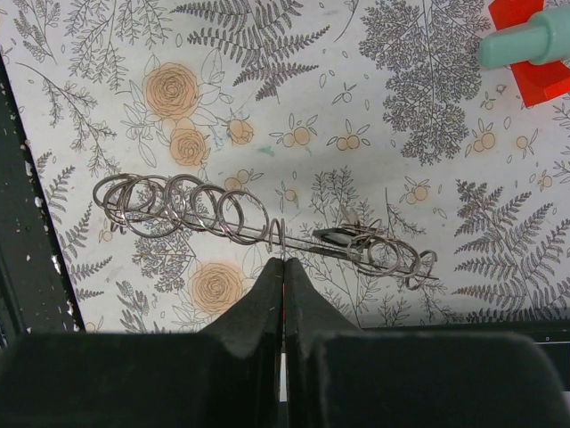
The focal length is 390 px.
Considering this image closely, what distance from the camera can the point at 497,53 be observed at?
0.240 metres

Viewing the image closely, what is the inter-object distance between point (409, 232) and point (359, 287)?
0.055 m

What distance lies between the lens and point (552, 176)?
0.899 feet

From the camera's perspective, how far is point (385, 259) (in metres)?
0.283

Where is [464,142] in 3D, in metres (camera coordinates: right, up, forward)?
(0.128, 0.051, 0.274)

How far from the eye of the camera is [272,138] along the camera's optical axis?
27.8cm

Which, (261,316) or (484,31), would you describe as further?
(484,31)

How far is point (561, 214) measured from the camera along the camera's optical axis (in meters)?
0.276

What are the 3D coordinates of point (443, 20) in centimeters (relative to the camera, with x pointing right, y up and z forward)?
(11.0, 13.4, 26.7)

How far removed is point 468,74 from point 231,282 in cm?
22.6

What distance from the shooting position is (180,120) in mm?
278

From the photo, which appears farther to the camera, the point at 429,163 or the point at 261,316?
the point at 429,163

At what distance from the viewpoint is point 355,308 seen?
286 mm

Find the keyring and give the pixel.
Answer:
[189, 209]

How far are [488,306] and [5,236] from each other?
36.6cm

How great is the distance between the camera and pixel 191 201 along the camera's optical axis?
0.929 ft

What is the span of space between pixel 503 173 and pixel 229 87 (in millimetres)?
206
